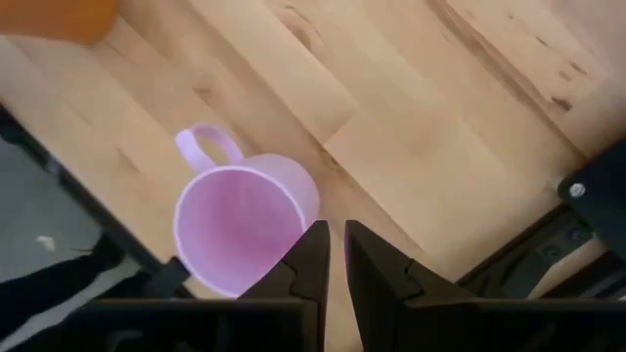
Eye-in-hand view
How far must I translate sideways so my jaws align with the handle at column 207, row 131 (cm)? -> Close to 9.8 centimeters left.
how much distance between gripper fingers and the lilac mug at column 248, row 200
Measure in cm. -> That's about 17.8 centimeters.
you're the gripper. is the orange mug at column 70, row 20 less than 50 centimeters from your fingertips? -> yes
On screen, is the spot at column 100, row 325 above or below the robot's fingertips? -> The spot at column 100, row 325 appears below the robot's fingertips in the 2D image.
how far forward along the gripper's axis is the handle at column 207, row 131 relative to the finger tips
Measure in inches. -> About 6.7 inches.
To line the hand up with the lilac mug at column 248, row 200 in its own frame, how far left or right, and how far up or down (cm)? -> The gripper should go 6.4 centimeters left and 6.0 centimeters down.
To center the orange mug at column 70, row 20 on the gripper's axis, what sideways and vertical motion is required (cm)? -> Move 18.9 centimeters left and 8.4 centimeters up.
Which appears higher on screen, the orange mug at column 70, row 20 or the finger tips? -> In the photo, the orange mug at column 70, row 20 appears higher than the finger tips.
